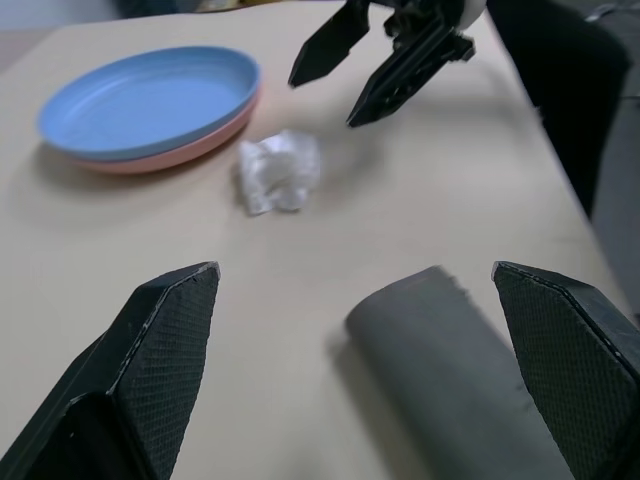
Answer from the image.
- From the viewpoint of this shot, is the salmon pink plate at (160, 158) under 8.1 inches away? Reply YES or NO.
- NO.
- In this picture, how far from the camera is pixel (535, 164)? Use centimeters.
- 27.8 centimeters.
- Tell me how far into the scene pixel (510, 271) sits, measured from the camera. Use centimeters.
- 9.3 centimeters.
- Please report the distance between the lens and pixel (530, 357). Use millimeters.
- 85 millimeters.
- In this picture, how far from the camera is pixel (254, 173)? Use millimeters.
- 273 millimeters.
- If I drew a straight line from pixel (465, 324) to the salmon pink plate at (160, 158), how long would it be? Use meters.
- 0.247 meters.
